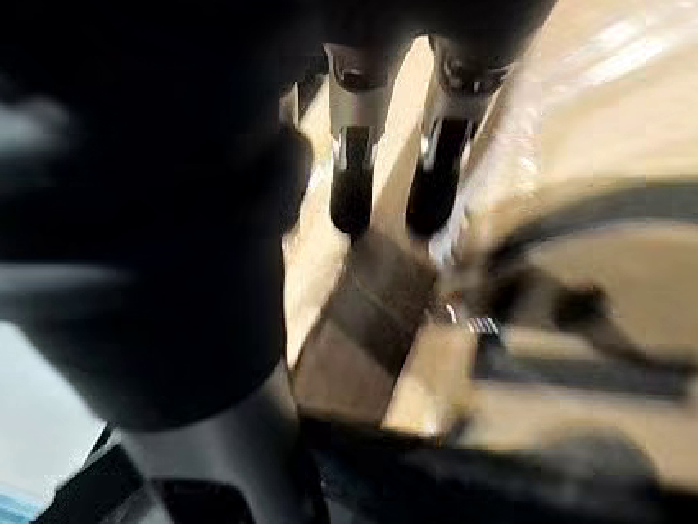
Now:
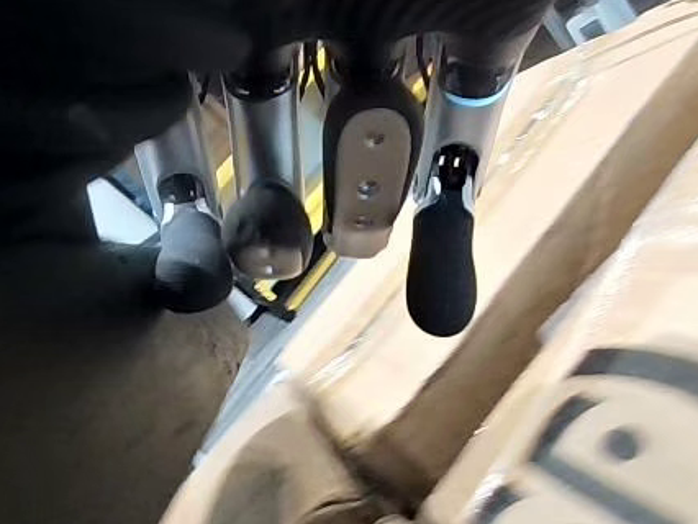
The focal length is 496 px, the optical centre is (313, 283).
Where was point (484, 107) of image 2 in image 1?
moved
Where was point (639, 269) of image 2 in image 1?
[520, 108]
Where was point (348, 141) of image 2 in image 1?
moved
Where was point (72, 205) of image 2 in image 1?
on the gripper
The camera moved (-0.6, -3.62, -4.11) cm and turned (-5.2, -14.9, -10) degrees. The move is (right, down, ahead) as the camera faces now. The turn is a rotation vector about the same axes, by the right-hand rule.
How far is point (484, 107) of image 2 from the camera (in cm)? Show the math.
Match in image 1: it moved, so can't triangulate
Depth by eye ≈ 9.6 cm
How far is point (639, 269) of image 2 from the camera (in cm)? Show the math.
Match in image 1: (520, 108)
Lens distortion: small
Without the rotation = (520, 108) rotated by (5.2, 14.9, 10) degrees = (747, 80)
Shift in y = 80 - 269 = -189 px
Pixels from centre = 80 - 283 = -203 px
Depth = (focal length · move down - pixels from centre · move ahead) / shift = (496 · (-3.62) - (-203) · (-4.11)) / (-189) = (-1795.52 - 834.33) / (-189) = -2629.85 / (-189) = 13.9 cm
